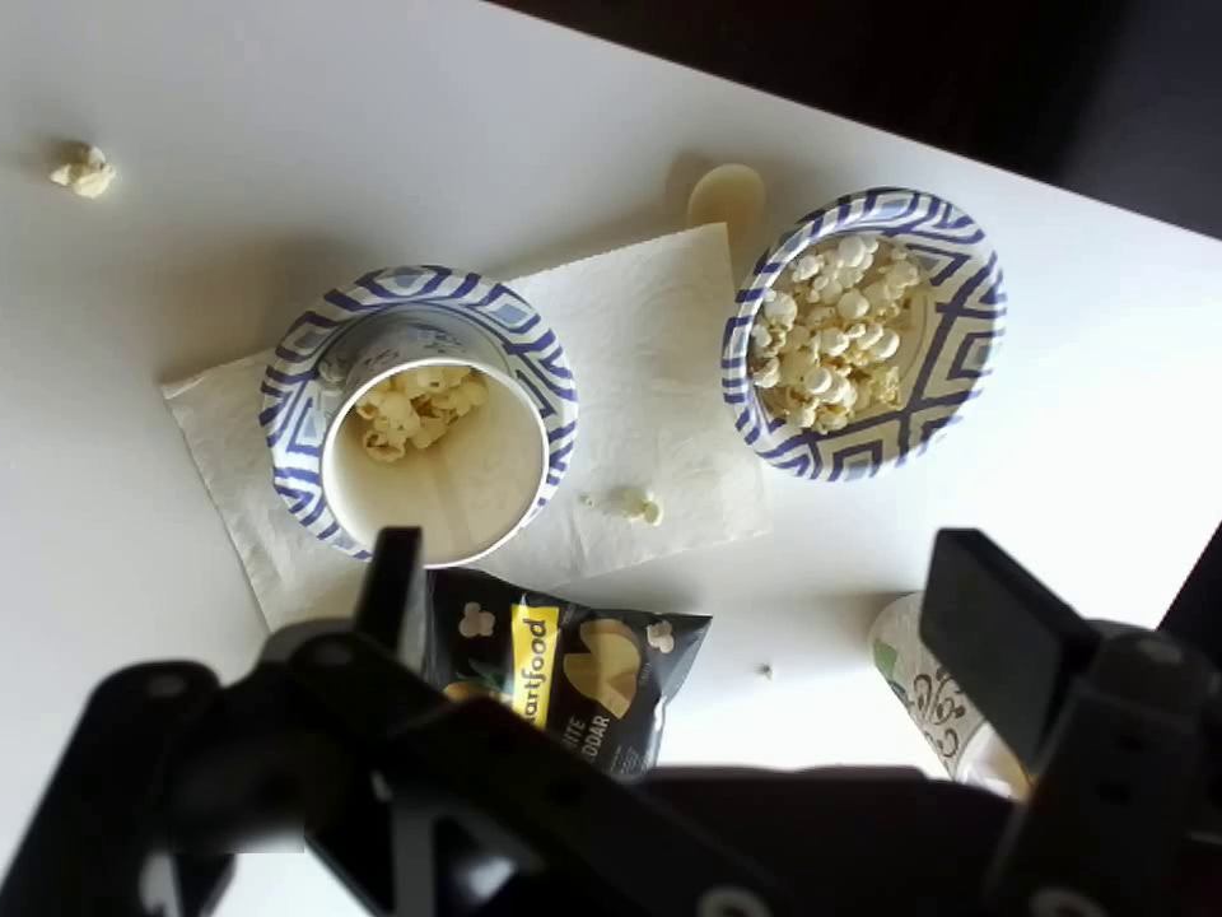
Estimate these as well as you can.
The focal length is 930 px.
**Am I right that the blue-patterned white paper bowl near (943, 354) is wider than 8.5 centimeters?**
Yes.

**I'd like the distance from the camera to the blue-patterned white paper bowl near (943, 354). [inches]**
The camera is 19.3 inches from the blue-patterned white paper bowl near (943, 354).

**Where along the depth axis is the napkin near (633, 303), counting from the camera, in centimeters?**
It's roughly 47.0 centimeters from the lens.

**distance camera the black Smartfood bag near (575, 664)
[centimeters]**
It's 51.7 centimeters away.

